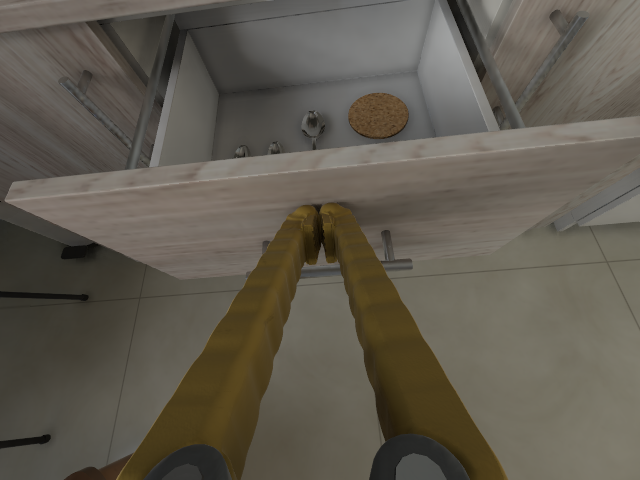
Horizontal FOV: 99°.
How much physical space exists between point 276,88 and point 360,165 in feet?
1.357

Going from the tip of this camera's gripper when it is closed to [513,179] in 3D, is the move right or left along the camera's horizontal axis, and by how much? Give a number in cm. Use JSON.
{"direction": "right", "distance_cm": 14.9}

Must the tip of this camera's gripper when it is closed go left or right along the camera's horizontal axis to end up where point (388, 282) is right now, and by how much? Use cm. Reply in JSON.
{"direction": "right", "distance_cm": 2.9}

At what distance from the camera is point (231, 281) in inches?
38.43

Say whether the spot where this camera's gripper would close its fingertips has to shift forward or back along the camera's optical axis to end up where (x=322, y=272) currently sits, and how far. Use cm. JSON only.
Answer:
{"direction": "forward", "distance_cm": 3.9}

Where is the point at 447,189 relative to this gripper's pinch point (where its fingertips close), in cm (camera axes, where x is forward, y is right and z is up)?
(-1.5, 10.2, 3.1)

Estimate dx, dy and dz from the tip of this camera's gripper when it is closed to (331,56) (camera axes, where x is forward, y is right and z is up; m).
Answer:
(0.229, 0.019, 0.302)

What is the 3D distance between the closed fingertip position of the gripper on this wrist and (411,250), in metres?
0.166

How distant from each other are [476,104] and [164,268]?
43.4 cm

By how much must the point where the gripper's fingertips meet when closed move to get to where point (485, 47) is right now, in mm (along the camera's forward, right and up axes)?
(62, 179, 199)

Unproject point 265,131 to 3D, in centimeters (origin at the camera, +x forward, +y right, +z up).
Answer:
(47.0, -9.4, 18.8)

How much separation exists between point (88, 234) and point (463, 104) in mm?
440

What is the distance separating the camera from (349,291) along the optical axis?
135 mm

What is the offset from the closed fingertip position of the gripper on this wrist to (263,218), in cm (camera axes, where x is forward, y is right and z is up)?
(1.2, -5.1, 1.0)

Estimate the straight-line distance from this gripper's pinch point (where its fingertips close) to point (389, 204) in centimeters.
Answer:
6.3

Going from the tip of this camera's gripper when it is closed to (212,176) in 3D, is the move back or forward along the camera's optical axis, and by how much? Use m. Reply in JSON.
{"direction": "back", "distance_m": 0.043}

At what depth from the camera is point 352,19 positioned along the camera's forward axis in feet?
1.354

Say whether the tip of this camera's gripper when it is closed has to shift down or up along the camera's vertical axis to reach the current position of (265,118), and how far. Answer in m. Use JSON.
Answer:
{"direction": "up", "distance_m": 0.206}

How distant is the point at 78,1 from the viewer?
260mm

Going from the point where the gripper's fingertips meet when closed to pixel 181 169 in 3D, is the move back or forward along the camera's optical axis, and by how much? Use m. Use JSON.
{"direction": "back", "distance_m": 0.038}
